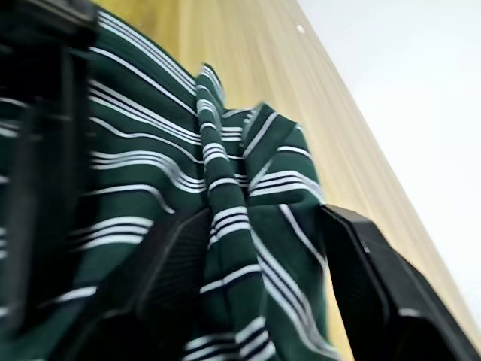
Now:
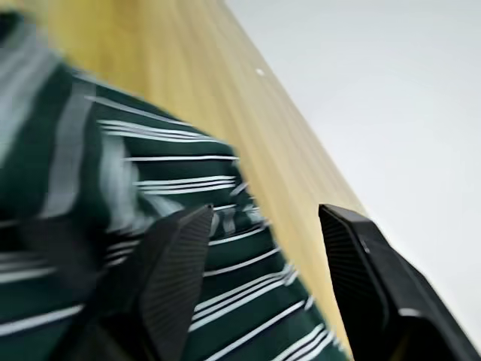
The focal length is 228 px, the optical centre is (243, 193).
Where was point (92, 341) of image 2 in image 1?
on the gripper
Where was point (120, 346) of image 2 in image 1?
on the gripper
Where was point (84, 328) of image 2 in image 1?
on the gripper
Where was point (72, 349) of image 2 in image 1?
on the gripper
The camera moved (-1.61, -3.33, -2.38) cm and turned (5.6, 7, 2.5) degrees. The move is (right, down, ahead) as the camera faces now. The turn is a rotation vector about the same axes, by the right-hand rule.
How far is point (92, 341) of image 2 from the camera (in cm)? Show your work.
In image 1: it moves with the camera, so can't triangulate
Depth by eye ≈ 4.8 cm
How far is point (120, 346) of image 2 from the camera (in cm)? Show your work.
In image 1: it moves with the camera, so can't triangulate
Depth by eye ≈ 5.3 cm
